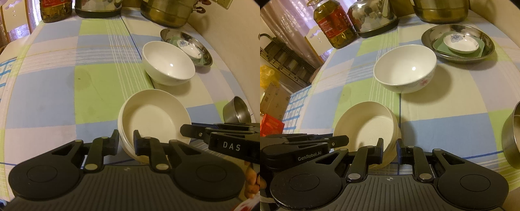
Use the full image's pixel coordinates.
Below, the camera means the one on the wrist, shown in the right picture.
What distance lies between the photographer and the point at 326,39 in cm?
113.8

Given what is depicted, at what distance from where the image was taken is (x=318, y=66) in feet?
6.057

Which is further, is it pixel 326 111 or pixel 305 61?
pixel 305 61

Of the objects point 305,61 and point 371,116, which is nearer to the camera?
point 371,116

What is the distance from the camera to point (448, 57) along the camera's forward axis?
23.2 cm

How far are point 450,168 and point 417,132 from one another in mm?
150

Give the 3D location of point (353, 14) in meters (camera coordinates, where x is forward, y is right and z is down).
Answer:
(0.408, -0.165, -0.454)

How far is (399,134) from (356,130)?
0.085 m

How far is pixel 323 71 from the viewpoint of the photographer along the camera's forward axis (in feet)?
1.592

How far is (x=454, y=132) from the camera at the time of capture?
0.603 ft

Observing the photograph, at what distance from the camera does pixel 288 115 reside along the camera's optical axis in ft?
3.466

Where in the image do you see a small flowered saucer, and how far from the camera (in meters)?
[460,43], 0.270 meters

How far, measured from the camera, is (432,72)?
188mm

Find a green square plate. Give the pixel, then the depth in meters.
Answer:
[478, 52], 0.230 meters

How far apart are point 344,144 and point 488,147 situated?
245 mm

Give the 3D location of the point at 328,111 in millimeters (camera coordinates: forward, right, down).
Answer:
(328, -181, -2)

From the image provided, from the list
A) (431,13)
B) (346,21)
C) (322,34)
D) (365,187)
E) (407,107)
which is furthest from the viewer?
(322,34)

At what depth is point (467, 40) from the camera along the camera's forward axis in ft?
0.849

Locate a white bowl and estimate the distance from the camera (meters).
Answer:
[404,69], 0.260 meters

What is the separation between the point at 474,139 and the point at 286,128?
4.940ft
